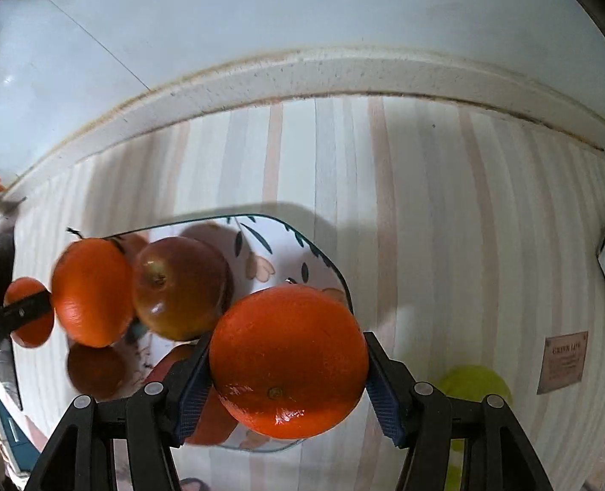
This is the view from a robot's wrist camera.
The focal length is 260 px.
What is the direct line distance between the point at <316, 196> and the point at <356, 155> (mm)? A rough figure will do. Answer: 45 mm
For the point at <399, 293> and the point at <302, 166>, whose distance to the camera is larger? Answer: The point at <302, 166>
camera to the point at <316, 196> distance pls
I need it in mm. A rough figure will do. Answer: 189 mm
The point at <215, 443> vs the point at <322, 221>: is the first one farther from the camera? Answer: No
